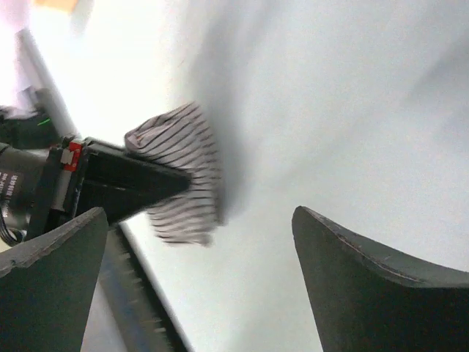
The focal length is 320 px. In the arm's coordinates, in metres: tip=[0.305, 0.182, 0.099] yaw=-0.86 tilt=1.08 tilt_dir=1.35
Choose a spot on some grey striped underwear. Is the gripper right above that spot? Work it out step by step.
Grey striped underwear: pixel (174, 141)
Going straight down, the gripper lands at: (299, 194)
Offset right in the picture ≈ -0.081 m
Offset up in the picture ≈ 0.035 m
Picture right, in the arm's axes = (cos(yaw), sin(yaw)) = (cos(-0.86), sin(-0.86)) = (0.652, -0.758)
Picture up, in the arm's axes = (-sin(yaw), cos(yaw)) = (0.758, 0.652)
Move = offset right × picture right + offset up × picture up = -0.081 × (0.652, -0.758) + 0.035 × (0.758, 0.652) = (-0.026, 0.084) m
New position = tip + move = (0.305, 0.182) + (-0.026, 0.084) = (0.279, 0.266) m
Length of the move = √((-0.026)² + 0.084²) = 0.088 m
Lined up (within 0.02 m)? 0.088 ≥ 0.02, so no
